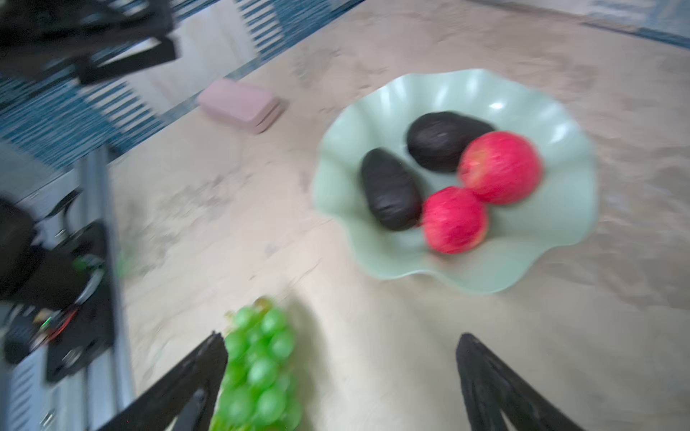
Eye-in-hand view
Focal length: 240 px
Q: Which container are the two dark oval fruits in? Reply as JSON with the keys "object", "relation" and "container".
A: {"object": "two dark oval fruits", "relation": "in", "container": "bowl with a wavy rim"}
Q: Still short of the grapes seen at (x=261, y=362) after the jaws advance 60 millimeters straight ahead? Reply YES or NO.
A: NO
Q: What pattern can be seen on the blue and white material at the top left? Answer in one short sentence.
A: It has blue and white stripes.
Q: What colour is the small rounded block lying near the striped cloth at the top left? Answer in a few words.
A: Pale pink
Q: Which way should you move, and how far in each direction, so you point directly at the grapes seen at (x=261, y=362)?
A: Move 54 millimeters left and 76 millimeters down to align with the grapes seen at (x=261, y=362).
